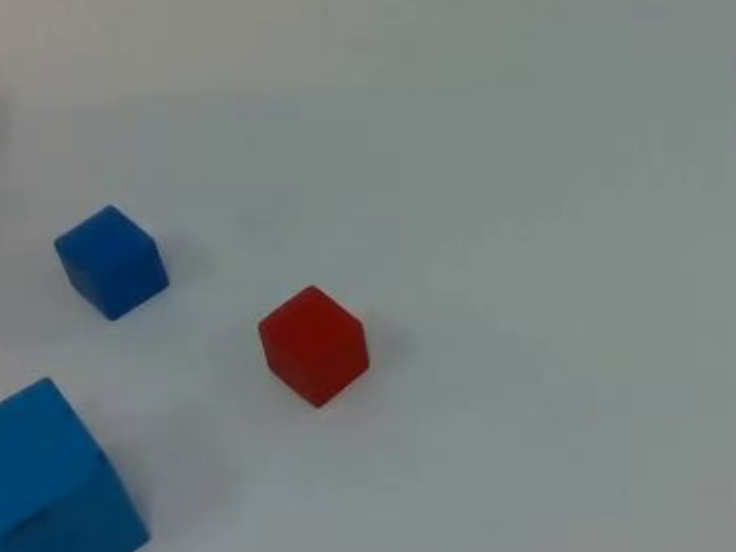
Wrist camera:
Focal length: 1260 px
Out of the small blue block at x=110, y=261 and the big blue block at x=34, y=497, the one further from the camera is the small blue block.
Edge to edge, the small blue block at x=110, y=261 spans 39 mm.
